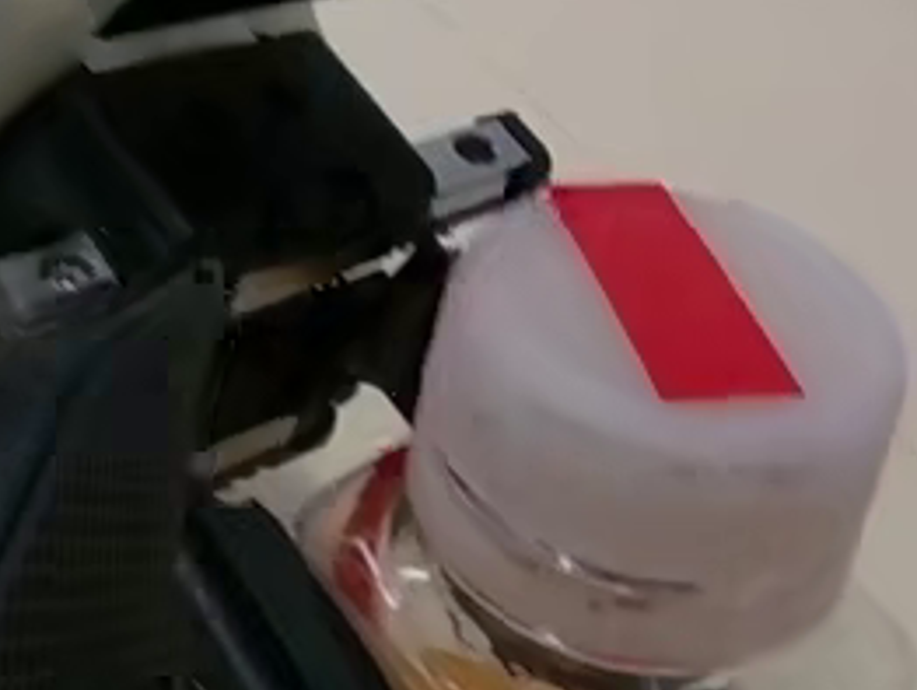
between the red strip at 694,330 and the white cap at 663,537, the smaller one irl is the red strip.
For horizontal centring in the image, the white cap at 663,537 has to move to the left.
